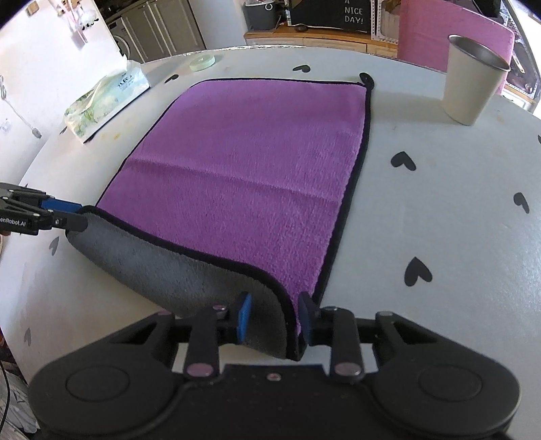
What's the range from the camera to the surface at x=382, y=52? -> About 52.0 inches.
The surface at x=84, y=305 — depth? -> Its depth is about 8.3 inches.
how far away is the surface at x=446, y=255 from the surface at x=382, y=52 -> About 72.8 inches apart.
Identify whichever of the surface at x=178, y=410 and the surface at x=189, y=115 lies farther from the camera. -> The surface at x=189, y=115 is more distant.
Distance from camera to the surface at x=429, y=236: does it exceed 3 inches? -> yes
